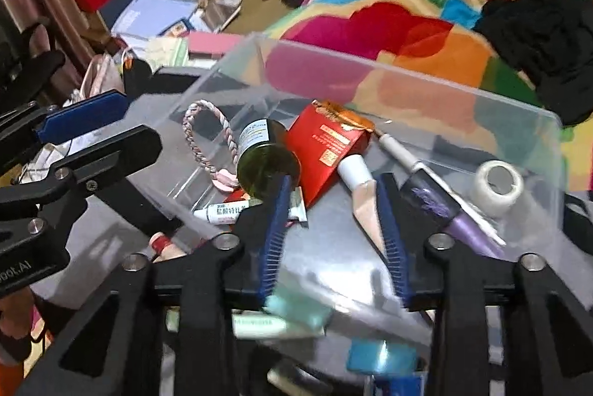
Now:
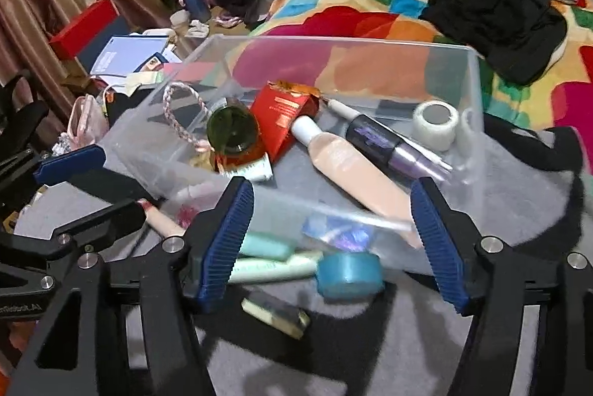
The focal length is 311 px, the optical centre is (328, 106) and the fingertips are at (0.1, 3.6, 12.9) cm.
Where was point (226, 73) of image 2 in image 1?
[261, 75]
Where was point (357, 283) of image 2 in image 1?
[390, 374]
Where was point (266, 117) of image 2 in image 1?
[307, 146]
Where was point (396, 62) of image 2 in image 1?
[458, 105]
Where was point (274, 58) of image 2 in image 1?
[323, 72]
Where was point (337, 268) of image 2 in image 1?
[374, 358]
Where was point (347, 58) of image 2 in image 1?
[405, 89]
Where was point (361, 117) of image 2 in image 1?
[420, 173]
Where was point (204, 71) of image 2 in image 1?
[236, 68]
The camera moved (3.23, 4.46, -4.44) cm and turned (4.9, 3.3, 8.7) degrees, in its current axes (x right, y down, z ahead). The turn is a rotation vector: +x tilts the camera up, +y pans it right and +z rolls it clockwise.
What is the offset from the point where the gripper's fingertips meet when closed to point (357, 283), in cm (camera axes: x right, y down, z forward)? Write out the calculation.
Match in image 1: (390, 374)
Lens distortion: too large to triangulate
Depth ≈ 14.8 cm
Right of the camera ≈ 1.5 cm
Down from the camera ≈ 9.6 cm
From the fingertips = (right, down, depth) - fingertips = (1.5, 9.6, 14.8) - (0.1, 3.6, 12.9) = (1.4, 6.0, 1.9) cm
Between the fingers? no
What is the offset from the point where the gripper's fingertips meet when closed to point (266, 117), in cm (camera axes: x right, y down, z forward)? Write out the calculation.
Match in image 1: (307, 146)
Lens distortion: small
Corrected for the turn = (307, 146) rotated by (-4.9, -3.3, -8.7) degrees = (297, 178)
Parallax in y = 178 - 117 = 61 px
Pixels from centre = 178 - 106 = 72 px
Depth = (focal length × move down - pixels from centre × move ahead) / parallax = (311 × 4.46 - 72 × (-4.44)) / 61 = (1387.06 - (-319.68)) / 61 = 1706.74 / 61 = 28.0 cm
Right of the camera = (x - centre x) × depth / focal length = (266 - 328) × 28.0 / 311 = -5.6 cm
Down from the camera = (y - centre y) × depth / focal length = (117 - 106) × 28.0 / 311 = 1.0 cm
From the fingertips = (right, down, depth) - fingertips = (-5.6, 1.0, 28.0) - (0.1, 3.6, 12.9) = (-5.7, -2.6, 15.1) cm
Between the fingers? no
